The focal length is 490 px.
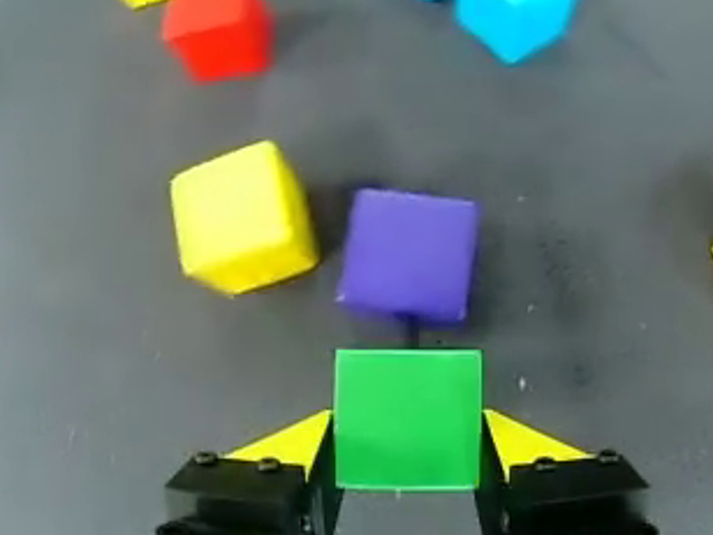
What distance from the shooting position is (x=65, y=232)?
0.17m

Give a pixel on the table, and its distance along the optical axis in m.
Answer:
[688,443], 0.118 m

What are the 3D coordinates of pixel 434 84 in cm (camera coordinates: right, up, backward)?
(2.6, 6.3, -15.9)

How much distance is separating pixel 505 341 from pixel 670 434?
0.199ft

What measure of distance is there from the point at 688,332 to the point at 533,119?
8.7cm

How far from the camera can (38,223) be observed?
17.7cm

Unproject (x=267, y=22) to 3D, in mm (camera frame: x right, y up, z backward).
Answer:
(-38, 95, -174)

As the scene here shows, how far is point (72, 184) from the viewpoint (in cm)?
17.7

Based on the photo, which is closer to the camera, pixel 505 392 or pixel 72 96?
pixel 505 392

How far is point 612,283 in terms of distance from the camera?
0.438 ft

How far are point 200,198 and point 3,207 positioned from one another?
13.6 centimetres

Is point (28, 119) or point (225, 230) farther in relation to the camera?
point (28, 119)

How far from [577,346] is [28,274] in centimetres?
20.7

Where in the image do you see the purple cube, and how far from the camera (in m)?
(408, 251), 0.115 m

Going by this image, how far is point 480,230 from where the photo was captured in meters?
0.14

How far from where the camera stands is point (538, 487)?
6.6 cm

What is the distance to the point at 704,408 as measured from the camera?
119mm

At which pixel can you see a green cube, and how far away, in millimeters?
(408,411), 95 millimeters

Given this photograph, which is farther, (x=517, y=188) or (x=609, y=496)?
(x=517, y=188)

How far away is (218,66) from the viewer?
6.58 inches
